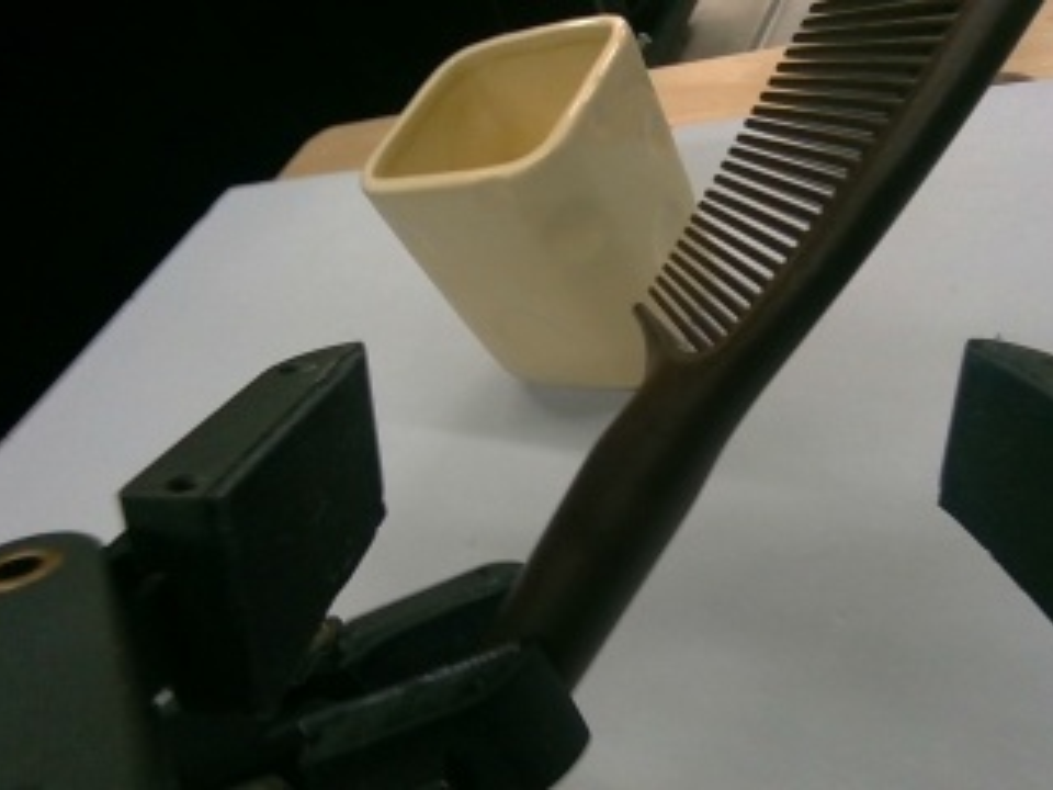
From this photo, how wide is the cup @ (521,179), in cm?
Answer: 9.8 cm
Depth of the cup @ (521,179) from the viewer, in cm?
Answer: 20.2 cm
